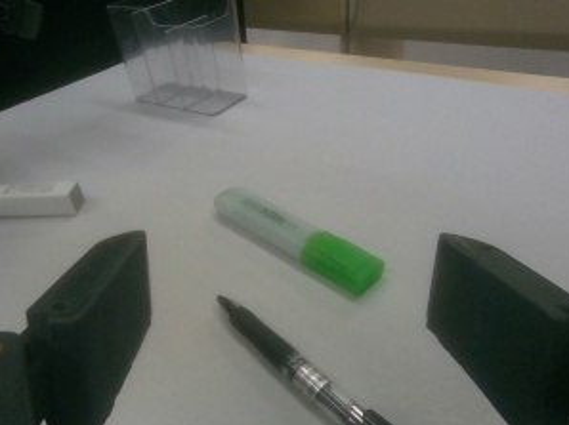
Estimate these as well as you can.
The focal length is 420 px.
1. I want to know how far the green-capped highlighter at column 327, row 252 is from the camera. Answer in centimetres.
22.5
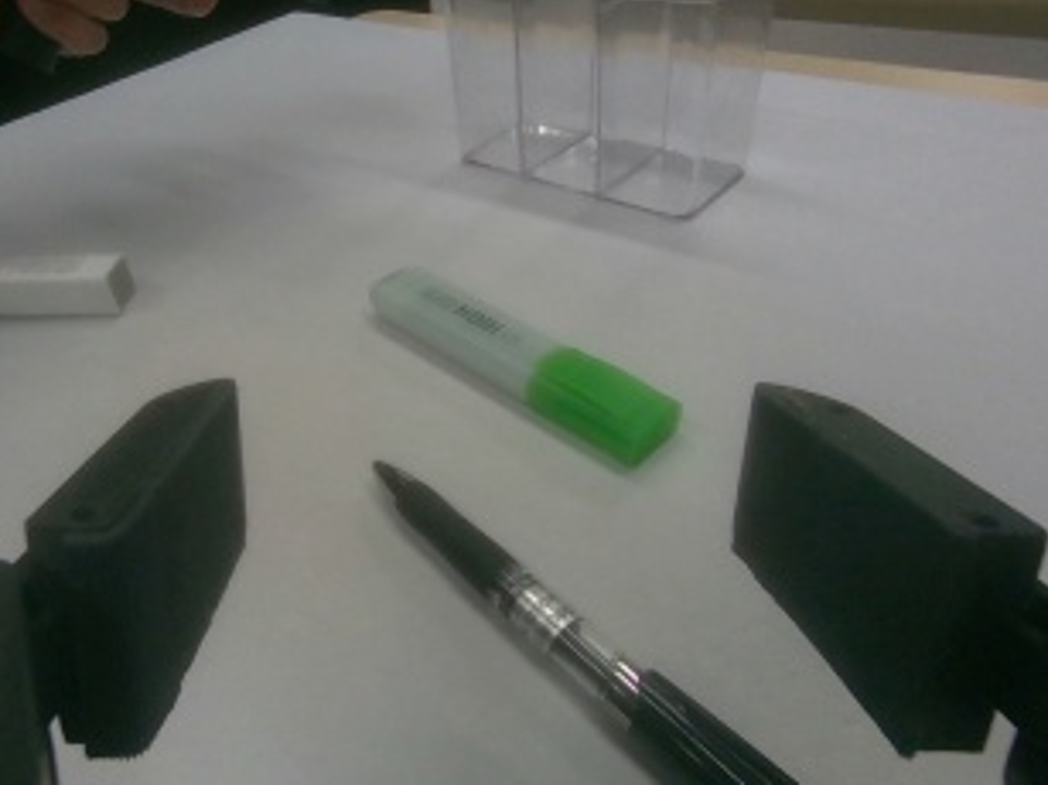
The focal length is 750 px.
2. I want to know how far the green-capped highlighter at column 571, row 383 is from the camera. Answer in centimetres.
22.0
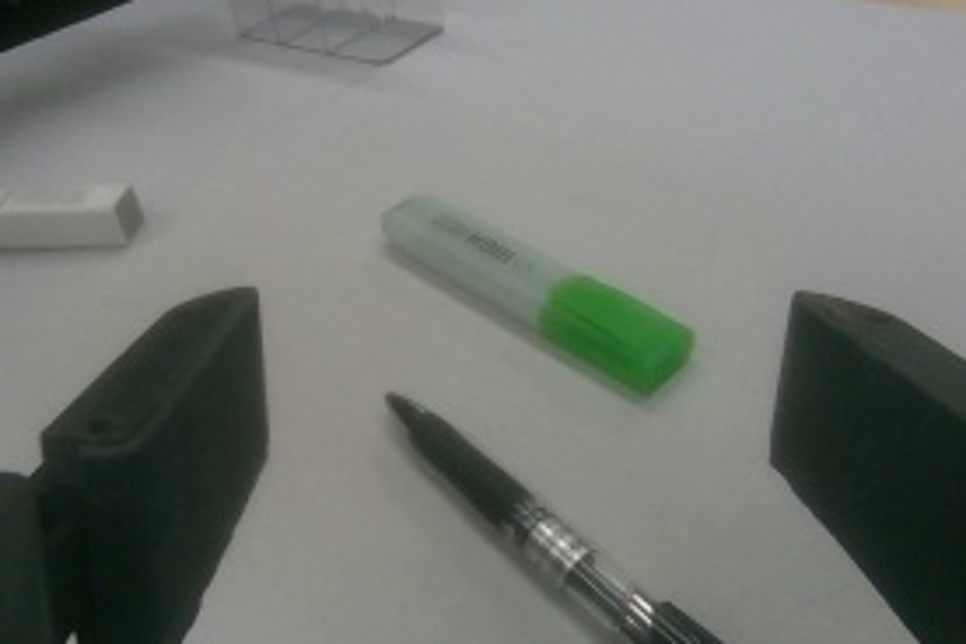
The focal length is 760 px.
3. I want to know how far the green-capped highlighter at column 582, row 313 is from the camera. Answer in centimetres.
22.5
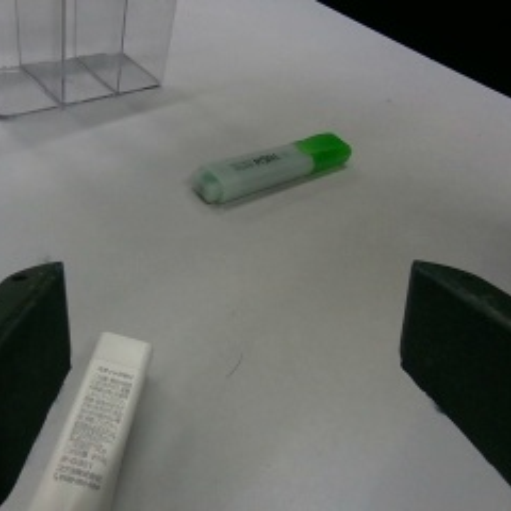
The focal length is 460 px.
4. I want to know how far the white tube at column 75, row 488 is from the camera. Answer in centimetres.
12.6
